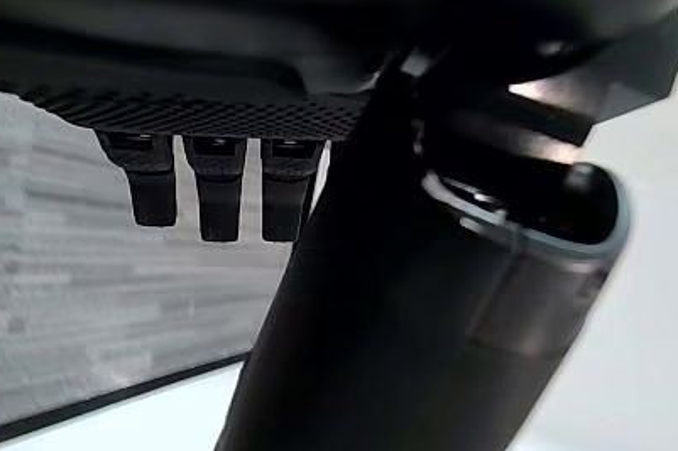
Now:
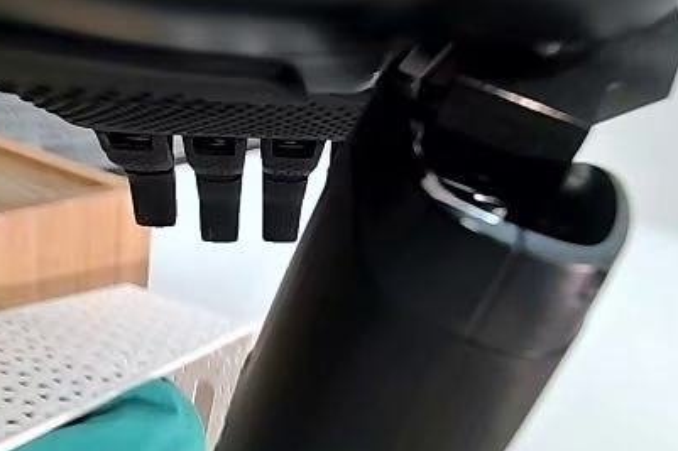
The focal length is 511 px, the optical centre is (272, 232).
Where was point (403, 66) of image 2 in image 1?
on the gripper
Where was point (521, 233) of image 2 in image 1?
on the gripper
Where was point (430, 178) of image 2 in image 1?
on the gripper
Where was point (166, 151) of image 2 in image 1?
on the gripper
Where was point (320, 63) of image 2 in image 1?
on the gripper
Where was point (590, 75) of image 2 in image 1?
on the gripper
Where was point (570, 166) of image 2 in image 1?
on the gripper
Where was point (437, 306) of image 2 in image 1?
on the gripper
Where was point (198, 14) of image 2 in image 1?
on the gripper
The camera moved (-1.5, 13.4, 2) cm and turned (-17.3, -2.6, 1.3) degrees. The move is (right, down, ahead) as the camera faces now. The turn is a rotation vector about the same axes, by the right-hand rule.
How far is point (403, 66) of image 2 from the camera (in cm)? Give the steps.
In image 1: it moves with the camera, so can't triangulate
Depth by eye ≈ 6.4 cm
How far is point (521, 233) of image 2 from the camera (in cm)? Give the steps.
In image 1: it moves with the camera, so can't triangulate
Depth by eye ≈ 5.8 cm
